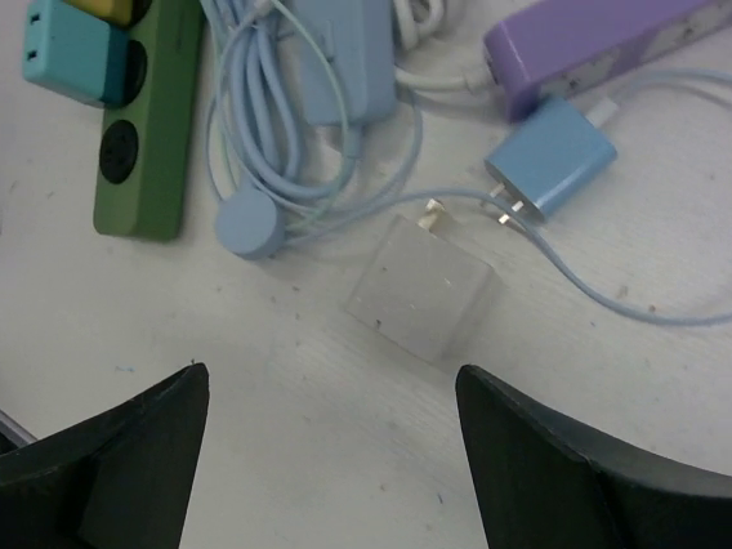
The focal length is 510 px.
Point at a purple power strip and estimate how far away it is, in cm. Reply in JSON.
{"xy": [596, 39], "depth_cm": 20.3}
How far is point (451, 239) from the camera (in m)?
0.27
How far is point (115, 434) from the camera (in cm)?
9.2
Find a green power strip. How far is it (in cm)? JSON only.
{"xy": [165, 97], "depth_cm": 28.4}
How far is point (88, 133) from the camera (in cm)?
33.5
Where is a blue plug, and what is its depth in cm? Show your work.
Position in the image: (552, 157)
Edges: (517, 130), (575, 193)
Apparent size = √((575 − 517)² + (193 − 130)²) = 86 px
True size ≈ 4.0 cm
Depth = focal length × true size ÷ apparent size = 510 × 4.0 ÷ 86 = 23.7 cm
